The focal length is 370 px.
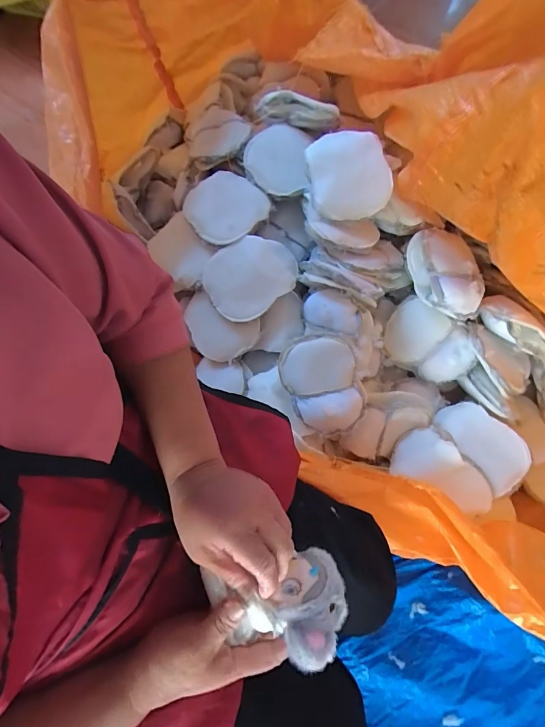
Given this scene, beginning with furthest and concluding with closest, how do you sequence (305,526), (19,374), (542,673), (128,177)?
(128,177), (542,673), (305,526), (19,374)

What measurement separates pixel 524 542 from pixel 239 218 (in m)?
0.78

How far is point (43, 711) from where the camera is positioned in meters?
0.30

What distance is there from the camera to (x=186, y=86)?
2.955ft

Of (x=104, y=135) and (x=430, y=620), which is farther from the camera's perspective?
(x=104, y=135)

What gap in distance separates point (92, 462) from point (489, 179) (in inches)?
18.83

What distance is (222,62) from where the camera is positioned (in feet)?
2.89

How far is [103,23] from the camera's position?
0.60 m

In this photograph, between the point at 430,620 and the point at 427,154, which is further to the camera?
the point at 430,620

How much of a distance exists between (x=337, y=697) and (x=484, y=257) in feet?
2.72

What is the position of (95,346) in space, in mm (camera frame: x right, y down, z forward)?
(-124, -12, 257)

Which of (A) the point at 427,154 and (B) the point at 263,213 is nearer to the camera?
(A) the point at 427,154

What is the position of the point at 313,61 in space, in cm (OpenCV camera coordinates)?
(8.2, -60.3, 73.7)

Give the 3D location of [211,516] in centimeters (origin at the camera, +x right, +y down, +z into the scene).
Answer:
(-5.1, 12.9, 31.1)

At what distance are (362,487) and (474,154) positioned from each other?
467mm

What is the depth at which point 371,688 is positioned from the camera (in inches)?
25.61

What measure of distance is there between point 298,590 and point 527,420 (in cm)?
61.8

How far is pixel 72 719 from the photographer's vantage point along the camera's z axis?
0.974 feet

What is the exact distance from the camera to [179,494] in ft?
1.10

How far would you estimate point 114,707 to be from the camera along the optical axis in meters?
0.30

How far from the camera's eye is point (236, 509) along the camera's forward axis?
0.31 metres

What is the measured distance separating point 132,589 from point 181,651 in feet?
0.22

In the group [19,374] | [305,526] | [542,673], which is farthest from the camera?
[542,673]
